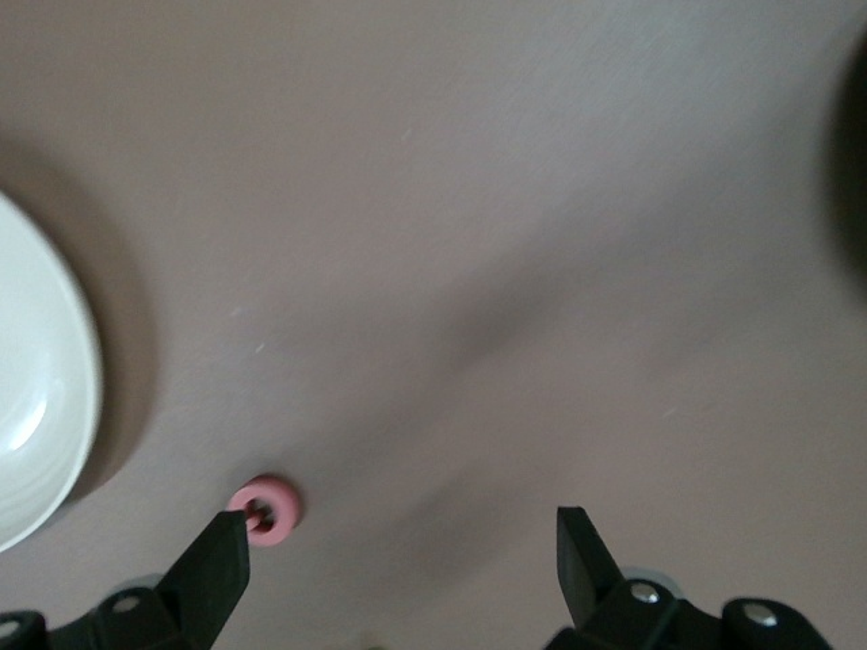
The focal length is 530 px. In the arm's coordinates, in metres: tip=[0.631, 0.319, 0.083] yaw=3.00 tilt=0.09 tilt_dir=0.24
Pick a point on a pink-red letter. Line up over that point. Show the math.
Pink-red letter: at (266, 511)
Where the gripper would land: (428, 423)
Error right in the image: about -0.083 m
Error up in the image: about -0.047 m
Image right, in the arm's axes = (cos(yaw), sin(yaw)) = (cos(3.00), sin(3.00)) = (-0.990, 0.141)
Image up, in the arm's axes = (-sin(yaw), cos(yaw)) = (-0.141, -0.990)
Move = error right * image right + error up * image up = -0.083 * (-0.990, 0.141) + (-0.047) * (-0.141, -0.990) = (0.089, 0.035) m
New position = tip + move = (0.631, 0.319) + (0.089, 0.035) = (0.720, 0.354) m
Distance to move = sqrt(0.089^2 + 0.035^2) = 0.096 m
Already lined up (within 0.02 m)? 0.096 >= 0.02, so no
